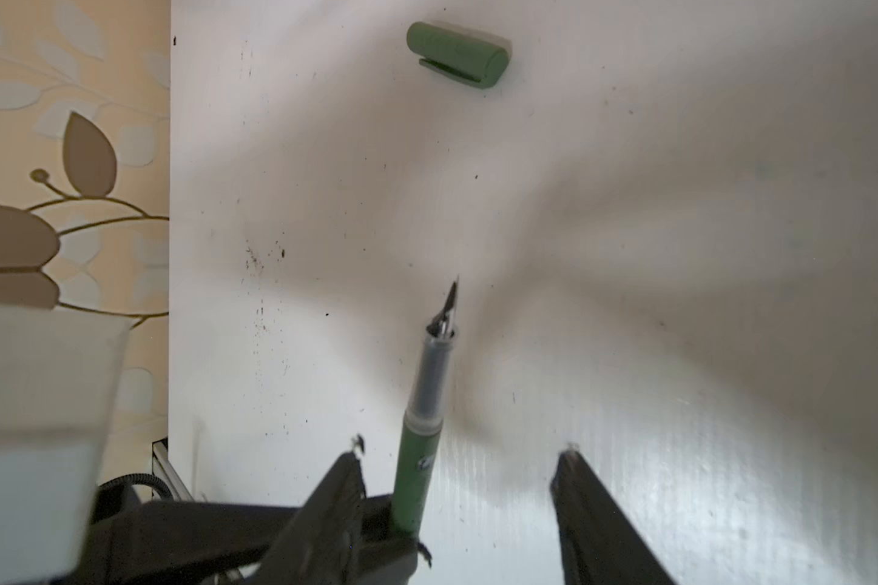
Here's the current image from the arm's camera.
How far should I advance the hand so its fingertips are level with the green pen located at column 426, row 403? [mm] 22
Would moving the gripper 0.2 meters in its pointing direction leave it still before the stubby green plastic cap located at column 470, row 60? No.
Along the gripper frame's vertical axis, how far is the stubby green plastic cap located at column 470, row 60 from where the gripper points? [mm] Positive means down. -75
